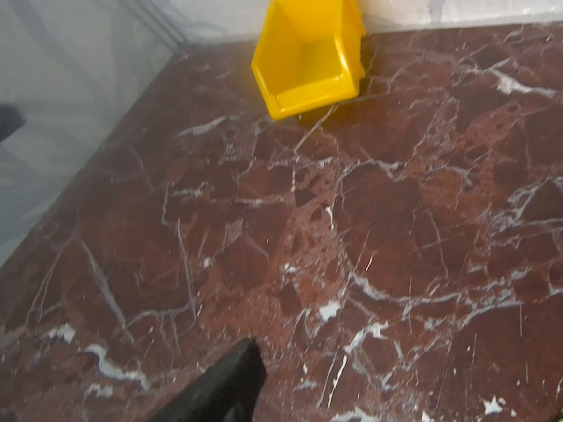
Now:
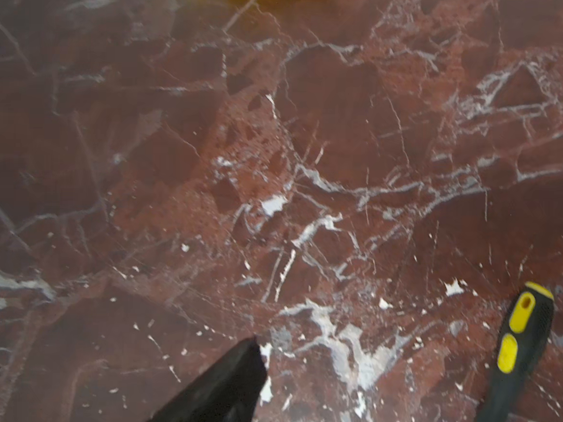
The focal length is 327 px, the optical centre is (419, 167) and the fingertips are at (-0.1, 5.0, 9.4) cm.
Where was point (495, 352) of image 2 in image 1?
out of view
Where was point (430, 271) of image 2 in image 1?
[469, 386]
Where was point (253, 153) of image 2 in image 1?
[314, 261]
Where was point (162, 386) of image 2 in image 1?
out of view
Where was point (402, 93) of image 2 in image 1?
[440, 206]
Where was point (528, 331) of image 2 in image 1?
out of view
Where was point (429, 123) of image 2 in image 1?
[465, 235]
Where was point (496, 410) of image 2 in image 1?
out of view
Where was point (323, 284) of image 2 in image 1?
[371, 392]
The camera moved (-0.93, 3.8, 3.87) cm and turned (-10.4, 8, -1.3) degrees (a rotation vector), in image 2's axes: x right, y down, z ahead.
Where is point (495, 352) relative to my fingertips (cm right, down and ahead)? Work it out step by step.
Same point in image 1: out of view, so can't triangulate
Depth ≈ 20.8 cm
Right of the camera ≈ 4.9 cm
Down from the camera ≈ 11.0 cm
From the fingertips = (right, down, depth) - fingertips = (4.9, 11.0, 20.8) - (-0.1, 5.0, 9.4) = (5.0, 6.0, 11.4) cm
Between the fingers? no
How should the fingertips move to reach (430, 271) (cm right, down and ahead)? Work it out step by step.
Same point in image 1: (469, 386)
Lens distortion: small, but non-square pixels can throw off triangulation
Depth ≈ 23.1 cm
Right of the camera ≈ 0.8 cm
Down from the camera ≈ 6.9 cm
From the fingertips = (right, down, depth) - fingertips = (0.8, 6.9, 23.1) - (-0.1, 5.0, 9.4) = (0.9, 1.9, 13.7) cm
Between the fingers? no
